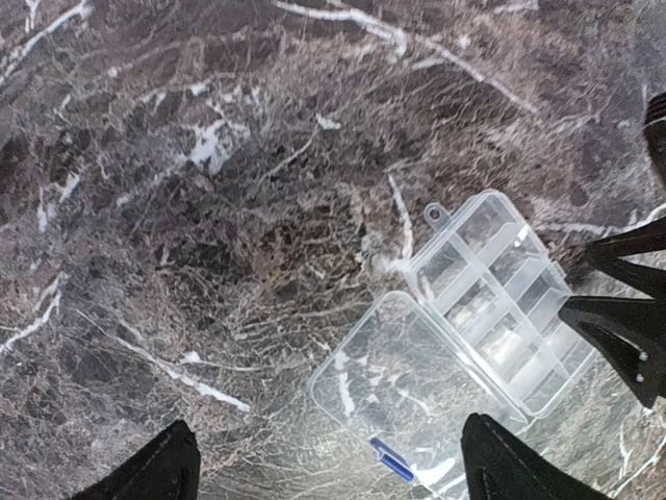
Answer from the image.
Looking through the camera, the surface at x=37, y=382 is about 174 mm away.
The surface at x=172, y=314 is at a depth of 176 mm.
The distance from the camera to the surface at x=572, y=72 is 180 mm.
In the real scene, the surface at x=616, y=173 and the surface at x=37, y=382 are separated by 416 mm, point to point.
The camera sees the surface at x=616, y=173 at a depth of 184 mm.
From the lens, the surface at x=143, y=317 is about 176 mm away.
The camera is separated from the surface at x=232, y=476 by 180 mm.
